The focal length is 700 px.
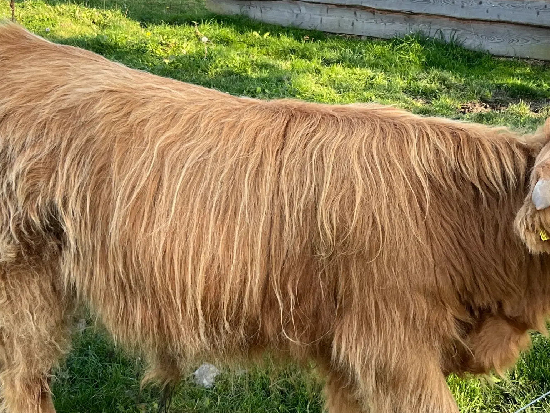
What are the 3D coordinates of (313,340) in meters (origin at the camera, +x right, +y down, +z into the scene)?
(0.14, 0.49, 2.57)

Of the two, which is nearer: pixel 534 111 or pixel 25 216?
pixel 25 216

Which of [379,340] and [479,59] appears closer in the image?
[379,340]

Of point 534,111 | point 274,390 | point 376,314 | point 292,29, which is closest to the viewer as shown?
point 376,314

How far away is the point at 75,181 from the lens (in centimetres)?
262

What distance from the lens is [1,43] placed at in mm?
3055

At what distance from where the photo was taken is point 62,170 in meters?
2.65

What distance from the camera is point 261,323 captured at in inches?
101

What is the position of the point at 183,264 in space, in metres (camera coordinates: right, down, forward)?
(-0.32, 0.21, 2.52)

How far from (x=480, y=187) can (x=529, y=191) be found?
9.7 inches

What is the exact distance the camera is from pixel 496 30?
26.9 feet

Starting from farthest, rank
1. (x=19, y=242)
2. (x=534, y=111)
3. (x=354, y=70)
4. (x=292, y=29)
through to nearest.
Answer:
(x=292, y=29) > (x=354, y=70) > (x=534, y=111) > (x=19, y=242)

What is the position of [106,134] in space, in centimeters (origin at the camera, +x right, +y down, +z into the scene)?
(-61, -26, 261)

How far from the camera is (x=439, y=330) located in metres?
2.41

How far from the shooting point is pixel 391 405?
96.3 inches

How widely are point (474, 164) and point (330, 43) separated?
6.85 meters

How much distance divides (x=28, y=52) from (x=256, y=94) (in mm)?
3891

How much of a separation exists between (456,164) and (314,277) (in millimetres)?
643

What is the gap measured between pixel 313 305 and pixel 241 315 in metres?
0.27

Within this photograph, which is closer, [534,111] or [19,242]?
[19,242]

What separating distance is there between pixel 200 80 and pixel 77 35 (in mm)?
2437

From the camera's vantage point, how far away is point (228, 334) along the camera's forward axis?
2613mm

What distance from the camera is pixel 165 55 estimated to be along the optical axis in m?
8.03
